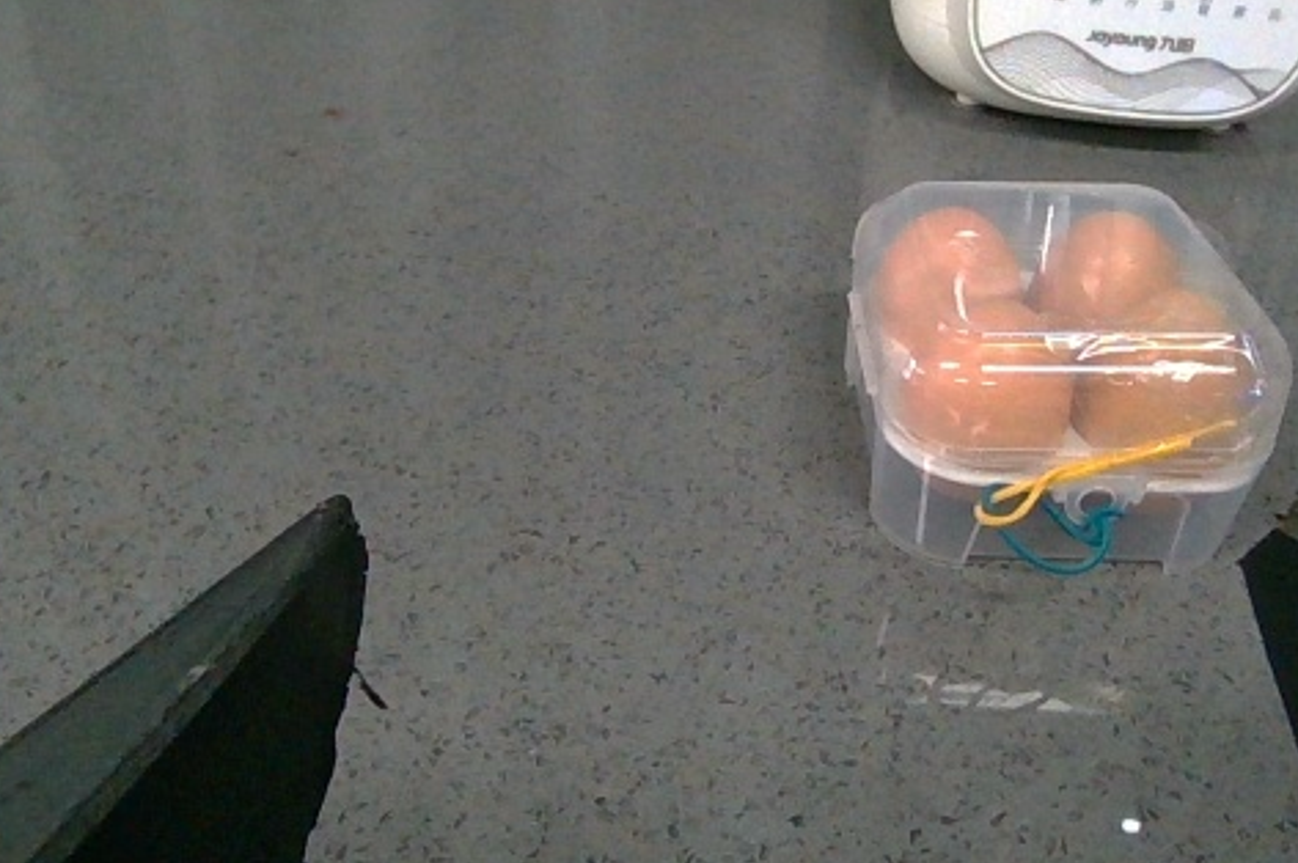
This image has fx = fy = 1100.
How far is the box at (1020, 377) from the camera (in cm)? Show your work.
Real span ≈ 10.5 cm
Opposite edges: (850, 375), (1287, 382)
Span in pixels = √((1287 - 850)² + (382 - 375)²) = 437 px
Depth = focal length · real span / span in pixels = 1100 · 10.5 / 437 = 26.4 cm
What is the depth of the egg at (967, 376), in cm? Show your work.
Real span ≈ 3.9 cm
Opposite edges: (900, 376), (1071, 376)
Span in pixels = 1071 - 900 = 171 px
Depth = focal length · real span / span in pixels = 1100 · 3.9 / 171 = 25.1 cm
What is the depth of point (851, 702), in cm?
24.2
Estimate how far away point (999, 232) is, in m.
0.309
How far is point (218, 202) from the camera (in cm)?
42.4
